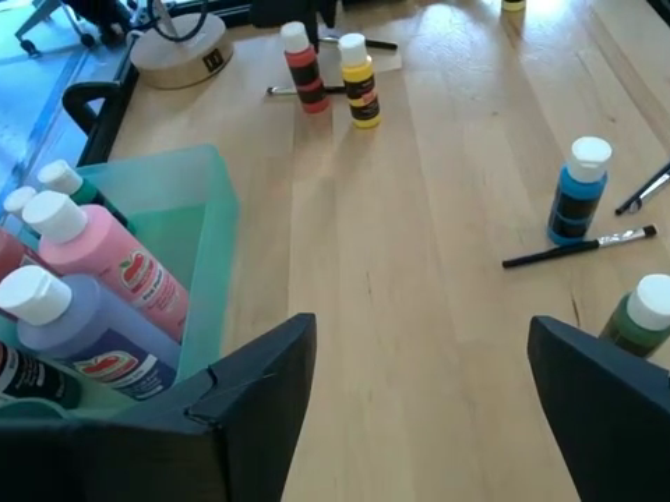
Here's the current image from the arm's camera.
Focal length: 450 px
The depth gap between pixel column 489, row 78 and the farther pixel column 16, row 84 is two hundred six centimetres.
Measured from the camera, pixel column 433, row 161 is forty-seven centimetres away.
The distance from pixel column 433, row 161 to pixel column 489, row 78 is fifteen centimetres.
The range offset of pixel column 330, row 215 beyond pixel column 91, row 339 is eighteen centimetres.
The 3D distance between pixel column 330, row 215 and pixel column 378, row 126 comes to fourteen centimetres.
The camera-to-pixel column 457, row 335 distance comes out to thirty-six centimetres.
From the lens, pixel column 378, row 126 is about fifty-two centimetres away.
